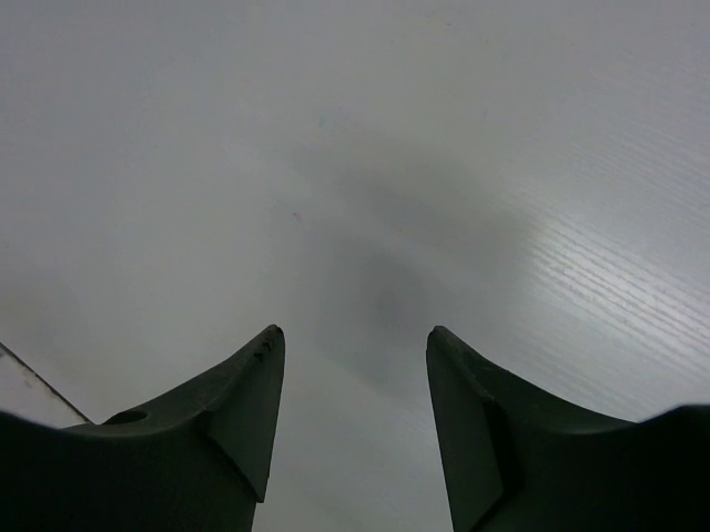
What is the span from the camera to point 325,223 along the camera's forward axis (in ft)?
0.998

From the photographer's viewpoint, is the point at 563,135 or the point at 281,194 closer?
the point at 563,135

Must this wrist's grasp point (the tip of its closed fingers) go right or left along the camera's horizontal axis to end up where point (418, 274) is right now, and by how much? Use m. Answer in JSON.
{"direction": "right", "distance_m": 0.040}

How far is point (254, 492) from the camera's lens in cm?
10.5

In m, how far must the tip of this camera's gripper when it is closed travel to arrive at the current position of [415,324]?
0.145

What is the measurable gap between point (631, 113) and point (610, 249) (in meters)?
0.077

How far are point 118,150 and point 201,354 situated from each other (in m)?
0.184

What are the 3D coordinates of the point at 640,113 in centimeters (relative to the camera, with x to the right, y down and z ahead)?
(15.5, -8.6, 23.9)

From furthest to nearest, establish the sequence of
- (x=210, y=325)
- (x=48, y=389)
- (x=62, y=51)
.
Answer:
1. (x=48, y=389)
2. (x=62, y=51)
3. (x=210, y=325)

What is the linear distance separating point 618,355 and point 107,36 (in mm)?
447

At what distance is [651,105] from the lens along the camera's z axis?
23.7 cm

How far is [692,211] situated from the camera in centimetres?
23.5

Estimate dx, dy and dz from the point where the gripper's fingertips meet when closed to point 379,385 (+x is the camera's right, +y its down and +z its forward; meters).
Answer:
(0.015, 0.056, 0.150)

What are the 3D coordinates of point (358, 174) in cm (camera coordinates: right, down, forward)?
(-0.1, -6.4, 29.4)

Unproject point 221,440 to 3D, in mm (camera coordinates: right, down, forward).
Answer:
(-26, 32, 80)

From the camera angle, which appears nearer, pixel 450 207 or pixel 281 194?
pixel 450 207

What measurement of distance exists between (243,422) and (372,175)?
0.221m

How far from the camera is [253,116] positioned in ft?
1.042

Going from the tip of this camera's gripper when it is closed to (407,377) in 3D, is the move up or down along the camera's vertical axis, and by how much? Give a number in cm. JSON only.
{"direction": "down", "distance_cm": 4.9}

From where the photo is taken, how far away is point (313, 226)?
30.8cm

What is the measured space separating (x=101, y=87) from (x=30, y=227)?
0.149 m

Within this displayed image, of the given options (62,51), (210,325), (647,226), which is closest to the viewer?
(647,226)

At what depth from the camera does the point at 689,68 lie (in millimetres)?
231

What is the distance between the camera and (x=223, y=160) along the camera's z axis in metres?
0.328

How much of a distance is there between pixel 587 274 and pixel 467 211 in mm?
79

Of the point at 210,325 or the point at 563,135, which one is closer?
the point at 563,135

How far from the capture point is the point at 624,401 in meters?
0.251
